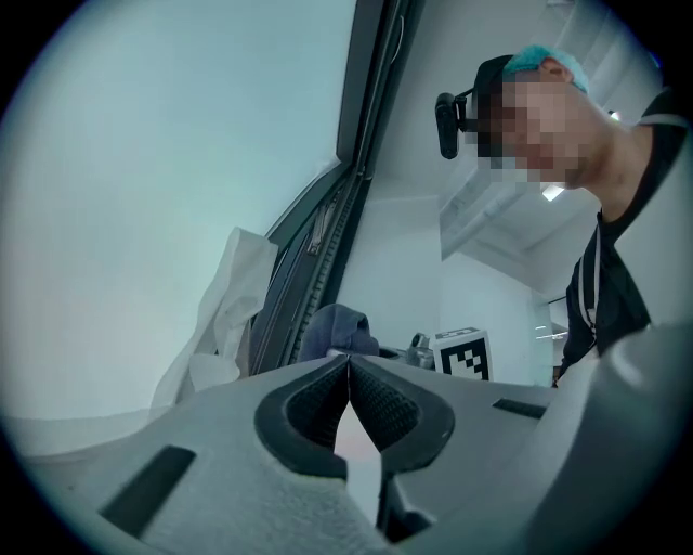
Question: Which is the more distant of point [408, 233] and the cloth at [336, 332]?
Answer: Point [408, 233], by depth.

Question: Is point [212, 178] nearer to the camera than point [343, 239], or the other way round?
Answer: That would be point [212, 178].

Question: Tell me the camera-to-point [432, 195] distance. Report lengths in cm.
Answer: About 53.2 cm.

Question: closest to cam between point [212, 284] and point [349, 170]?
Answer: point [212, 284]

